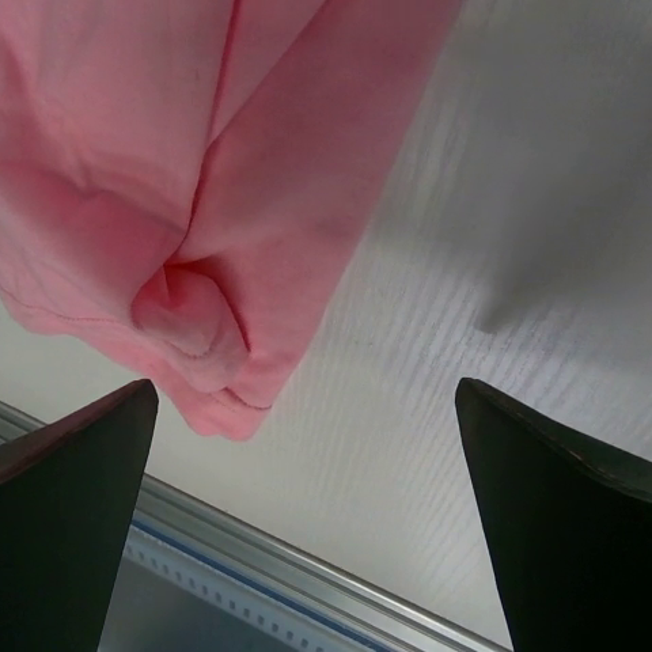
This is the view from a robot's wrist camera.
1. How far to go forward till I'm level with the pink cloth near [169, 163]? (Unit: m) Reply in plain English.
The remaining forward travel before the fingers are even with the pink cloth near [169, 163] is 0.047 meters.
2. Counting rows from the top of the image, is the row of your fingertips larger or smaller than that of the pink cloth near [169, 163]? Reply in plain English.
The row number is larger for the fingertips.
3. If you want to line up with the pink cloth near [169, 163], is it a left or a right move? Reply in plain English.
Relative to the end effector, the pink cloth near [169, 163] falls on the left.
